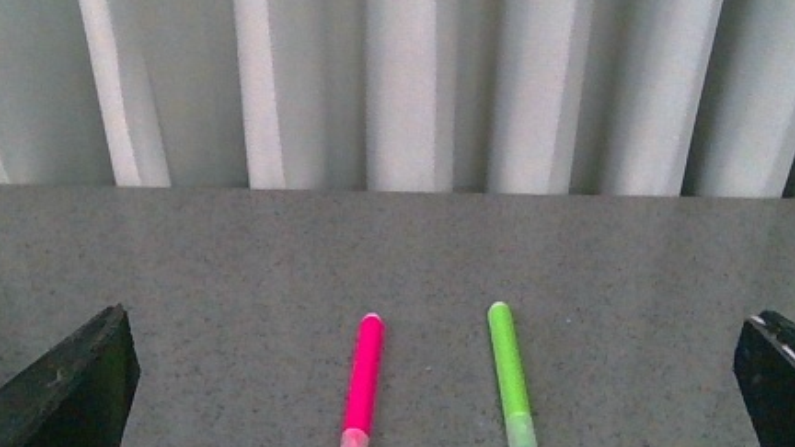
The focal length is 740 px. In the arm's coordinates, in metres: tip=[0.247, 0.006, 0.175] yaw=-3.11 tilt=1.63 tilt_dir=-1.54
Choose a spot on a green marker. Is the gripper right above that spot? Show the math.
Green marker: pixel (512, 379)
Spot straight below the gripper: below the picture
Error right in the picture ≈ 0.072 m
Error up in the picture ≈ 0.253 m
Picture right, in the arm's axes = (cos(yaw), sin(yaw)) = (cos(-3.11), sin(-3.11)) = (-1.000, -0.032)
Picture up, in the arm's axes = (-sin(yaw), cos(yaw)) = (0.032, -1.000)
Move = error right × picture right + error up × picture up = 0.072 × (-1.000, -0.032) + 0.253 × (0.032, -1.000) = (-0.064, -0.255) m
Target = tip + move = (0.247, 0.006) + (-0.064, -0.255) = (0.183, -0.249) m
Length of the move = √((-0.064)² + (-0.255)²) = 0.263 m
Lined up (within 0.02 m)? 0.263 ≥ 0.02, so no
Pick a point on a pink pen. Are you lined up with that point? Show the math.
Pink pen: pixel (368, 346)
Spot straight below the gripper: below the picture
Error right in the picture ≈ -0.013 m
Error up in the picture ≈ 0.282 m
Picture right, in the arm's axes = (cos(yaw), sin(yaw)) = (cos(-3.11), sin(-3.11)) = (-1.000, -0.032)
Picture up, in the arm's axes = (-sin(yaw), cos(yaw)) = (0.032, -1.000)
Move = error right × picture right + error up × picture up = -0.013 × (-1.000, -0.032) + 0.282 × (0.032, -1.000) = (0.022, -0.282) m
Target = tip + move = (0.247, 0.006) + (0.022, -0.282) = (0.269, -0.276) m
Length of the move = √(0.022² + (-0.282)²) = 0.283 m
Lined up (within 0.02 m)? 0.283 ≥ 0.02, so no
